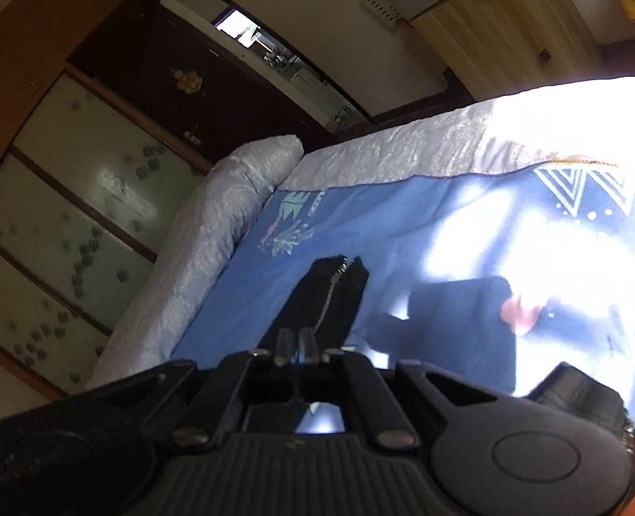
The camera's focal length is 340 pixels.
Q1. what depth is the spot at column 163, row 30 at
A1. It's roughly 2.183m from the lens.

Q2. Say which is nearer to the lens: the spot at column 452, row 118 or the spot at column 465, row 323.
A2. Closer: the spot at column 465, row 323

Q3. What's the spatial distance between the spot at column 536, row 349 and the spot at column 452, row 118?
A3. approx 0.364m

Q4. Find the depth of the spot at column 177, row 251.
A4. The camera is 1.220m from the spot at column 177, row 251.

Q5. State how much farther from the camera the spot at column 139, row 220 is than the spot at column 536, row 349.
A5. 1.894m more distance.

Q6. In this picture, how far from the camera is the spot at column 337, row 505?
A6. Somewhere near 0.041m.

Q7. Find the real distance, not the image one, between the spot at column 465, row 323 and the spot at column 337, row 505.
A7. Roughly 0.245m in a straight line.

